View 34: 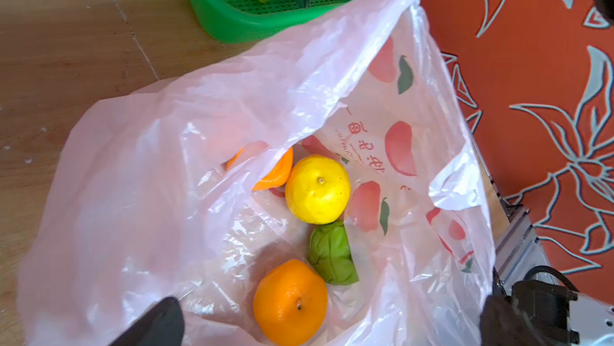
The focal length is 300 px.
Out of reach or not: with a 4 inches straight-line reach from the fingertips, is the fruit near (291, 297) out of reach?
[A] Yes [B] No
A
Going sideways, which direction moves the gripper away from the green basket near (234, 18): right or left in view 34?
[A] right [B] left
A
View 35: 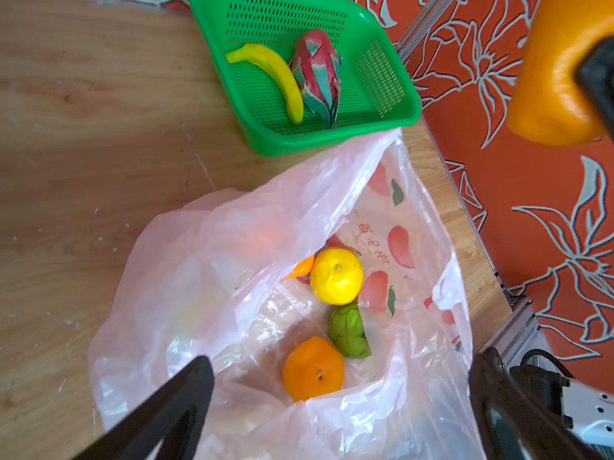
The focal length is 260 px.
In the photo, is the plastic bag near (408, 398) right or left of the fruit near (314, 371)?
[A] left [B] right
B
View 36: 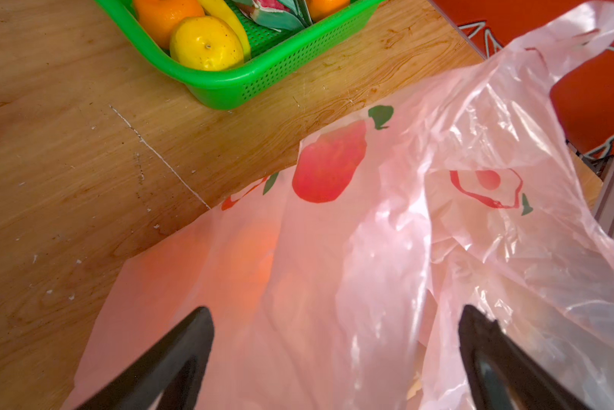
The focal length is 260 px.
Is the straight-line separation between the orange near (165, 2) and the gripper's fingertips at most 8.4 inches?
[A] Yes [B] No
B
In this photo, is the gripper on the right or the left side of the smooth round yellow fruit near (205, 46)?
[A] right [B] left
A
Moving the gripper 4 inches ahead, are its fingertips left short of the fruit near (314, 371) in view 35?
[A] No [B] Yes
B
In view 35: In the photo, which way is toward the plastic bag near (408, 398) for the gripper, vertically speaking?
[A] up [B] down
B
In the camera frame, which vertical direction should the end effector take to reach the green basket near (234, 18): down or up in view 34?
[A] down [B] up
B
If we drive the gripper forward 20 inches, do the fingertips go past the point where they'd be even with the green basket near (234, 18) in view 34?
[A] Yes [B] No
A
